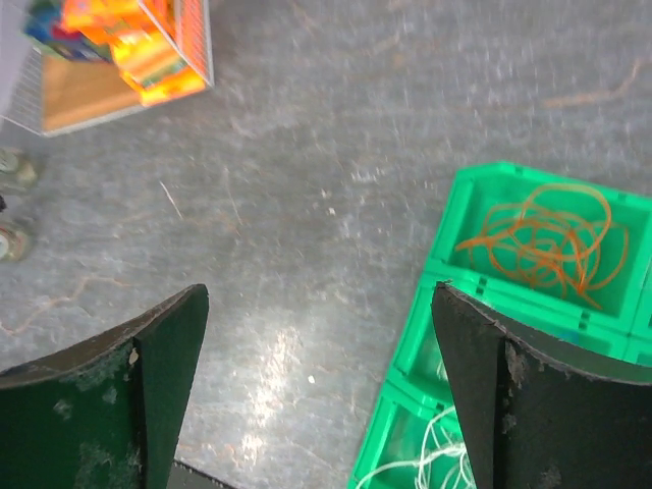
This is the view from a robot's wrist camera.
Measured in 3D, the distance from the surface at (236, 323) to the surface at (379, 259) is twenty centimetres.
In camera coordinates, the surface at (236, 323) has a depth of fifty centimetres.
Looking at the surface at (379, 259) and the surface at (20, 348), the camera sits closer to the surface at (379, 259).
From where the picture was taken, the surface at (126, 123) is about sixty centimetres away.
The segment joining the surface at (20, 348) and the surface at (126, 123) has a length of thirty-seven centimetres.
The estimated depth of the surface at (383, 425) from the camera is forty centimetres.
